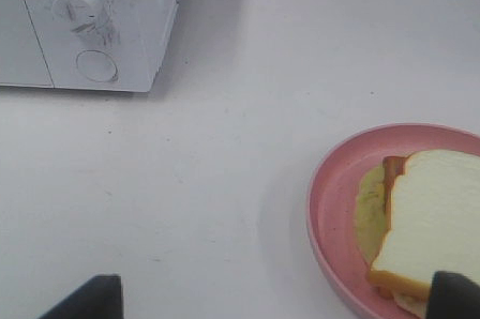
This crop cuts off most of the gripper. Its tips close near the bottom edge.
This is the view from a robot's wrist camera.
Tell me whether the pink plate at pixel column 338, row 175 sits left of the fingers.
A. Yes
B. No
B.
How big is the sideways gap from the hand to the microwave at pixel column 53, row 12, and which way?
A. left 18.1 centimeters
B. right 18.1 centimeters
A.
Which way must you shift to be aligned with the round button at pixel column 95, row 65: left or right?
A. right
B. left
B.
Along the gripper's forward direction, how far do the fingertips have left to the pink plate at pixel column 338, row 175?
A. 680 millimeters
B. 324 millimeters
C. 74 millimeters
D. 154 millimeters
B.
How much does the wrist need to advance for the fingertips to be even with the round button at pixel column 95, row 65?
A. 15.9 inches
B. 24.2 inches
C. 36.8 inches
A.
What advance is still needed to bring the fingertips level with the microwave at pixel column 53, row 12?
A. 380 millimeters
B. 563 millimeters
A.
